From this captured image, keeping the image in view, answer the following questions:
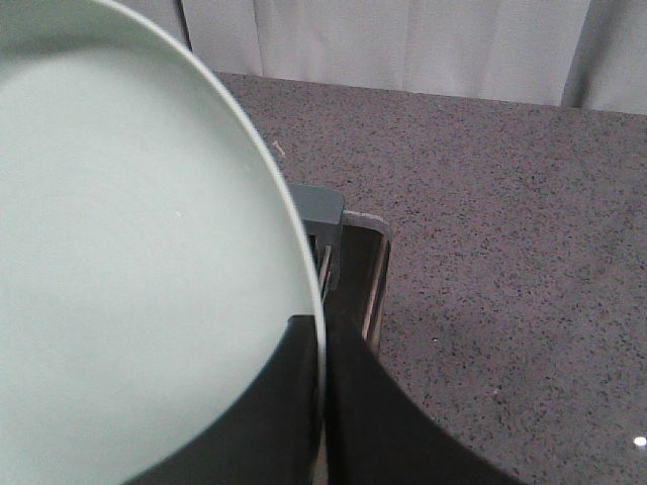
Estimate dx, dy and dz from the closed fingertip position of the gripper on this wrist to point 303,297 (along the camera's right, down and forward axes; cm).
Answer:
(-0.4, -1.2, 0.7)

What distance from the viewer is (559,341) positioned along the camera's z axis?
1.015ft

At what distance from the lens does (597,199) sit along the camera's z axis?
395 millimetres

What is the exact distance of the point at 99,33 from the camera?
14.0cm

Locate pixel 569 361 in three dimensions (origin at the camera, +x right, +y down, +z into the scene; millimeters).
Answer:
(149, 79, 300)

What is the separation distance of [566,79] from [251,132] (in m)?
0.445

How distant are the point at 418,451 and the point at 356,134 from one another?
0.402m

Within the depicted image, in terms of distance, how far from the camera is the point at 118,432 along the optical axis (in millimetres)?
155

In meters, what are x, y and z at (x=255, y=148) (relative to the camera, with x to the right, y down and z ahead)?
(-0.016, -0.020, 0.126)

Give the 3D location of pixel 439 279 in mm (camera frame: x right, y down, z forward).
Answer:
(82, 35, 342)

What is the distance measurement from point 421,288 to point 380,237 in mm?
52

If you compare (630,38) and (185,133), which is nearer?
(185,133)

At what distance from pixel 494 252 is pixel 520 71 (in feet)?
0.667

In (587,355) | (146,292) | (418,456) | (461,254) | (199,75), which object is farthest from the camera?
(461,254)

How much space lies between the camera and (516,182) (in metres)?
0.408

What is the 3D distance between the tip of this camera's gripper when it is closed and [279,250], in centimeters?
3.0

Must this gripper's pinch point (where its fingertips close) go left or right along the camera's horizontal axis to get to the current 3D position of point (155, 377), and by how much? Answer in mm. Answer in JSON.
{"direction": "left", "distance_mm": 49}

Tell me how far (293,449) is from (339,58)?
18.39 inches

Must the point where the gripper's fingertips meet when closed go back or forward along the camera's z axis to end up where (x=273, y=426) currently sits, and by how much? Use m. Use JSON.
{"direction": "back", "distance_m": 0.049}

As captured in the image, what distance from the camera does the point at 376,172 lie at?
417 mm

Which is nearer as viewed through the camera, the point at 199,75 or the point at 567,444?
the point at 199,75

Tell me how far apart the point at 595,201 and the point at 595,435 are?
19.2cm

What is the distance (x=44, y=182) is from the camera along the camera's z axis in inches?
6.24

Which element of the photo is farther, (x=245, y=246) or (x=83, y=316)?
(x=83, y=316)

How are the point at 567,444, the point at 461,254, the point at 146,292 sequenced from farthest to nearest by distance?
the point at 461,254 > the point at 567,444 > the point at 146,292

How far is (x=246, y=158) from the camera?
0.443ft

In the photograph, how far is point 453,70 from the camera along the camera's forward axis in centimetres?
48.0
